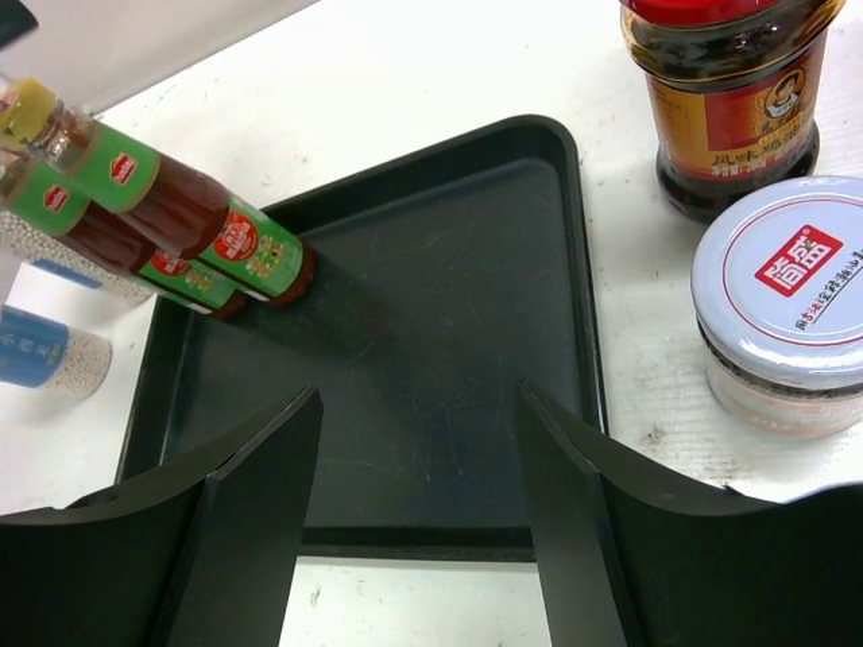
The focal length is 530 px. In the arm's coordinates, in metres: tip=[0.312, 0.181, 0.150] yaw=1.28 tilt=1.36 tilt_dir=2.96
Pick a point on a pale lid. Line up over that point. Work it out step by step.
Pale lid: pixel (777, 270)
Going straight down, the gripper lands at: (560, 473)
Gap right in the image ≈ 0.097 m
Gap up in the image ≈ 0.030 m
Image right, in the arm's axes = (cos(yaw), sin(yaw)) = (cos(1.28), sin(1.28)) = (0.287, 0.958)
Image up, in the arm's axes = (-sin(yaw), cos(yaw)) = (-0.958, 0.287)
Move = gap right × image right + gap up × image up = 0.097 × (0.287, 0.958) + 0.030 × (-0.958, 0.287) = (-0.001, 0.102) m
New position = tip + move = (0.312, 0.181) + (-0.001, 0.102) = (0.311, 0.283) m
Distance to move = √((-0.001)² + 0.102²) = 0.102 m
Already lined up (within 0.02 m)? 0.102 ≥ 0.02, so no
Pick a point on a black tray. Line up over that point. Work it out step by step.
Black tray: pixel (451, 293)
Going straight down, the gripper lands at: (560, 473)
Gap right in the image ≈ -0.051 m
Gap up in the image ≈ 0.111 m
Image right, in the arm's axes = (cos(yaw), sin(yaw)) = (cos(1.28), sin(1.28)) = (0.287, 0.958)
Image up, in the arm's axes = (-sin(yaw), cos(yaw)) = (-0.958, 0.287)
Move = gap right × image right + gap up × image up = -0.051 × (0.287, 0.958) + 0.111 × (-0.958, 0.287) = (-0.121, -0.017) m
New position = tip + move = (0.312, 0.181) + (-0.121, -0.017) = (0.191, 0.164) m
Distance to move = √((-0.121)² + (-0.017)²) = 0.122 m
Already lined up (within 0.02 m)? 0.122 ≥ 0.02, so no
